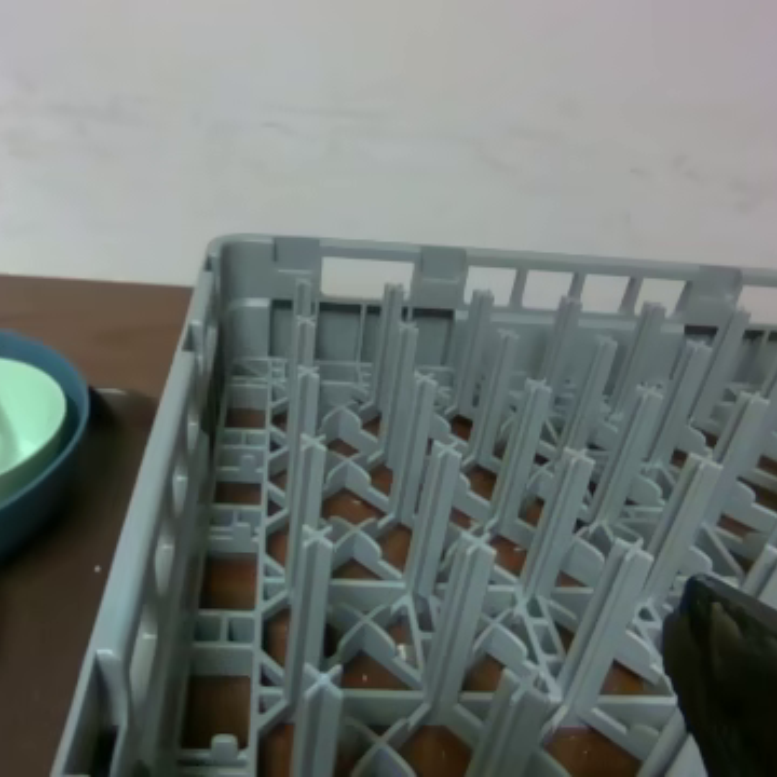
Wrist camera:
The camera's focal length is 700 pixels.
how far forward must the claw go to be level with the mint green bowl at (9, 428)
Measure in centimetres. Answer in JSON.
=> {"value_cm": 26}
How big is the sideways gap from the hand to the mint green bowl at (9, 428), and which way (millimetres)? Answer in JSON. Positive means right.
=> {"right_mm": -166}
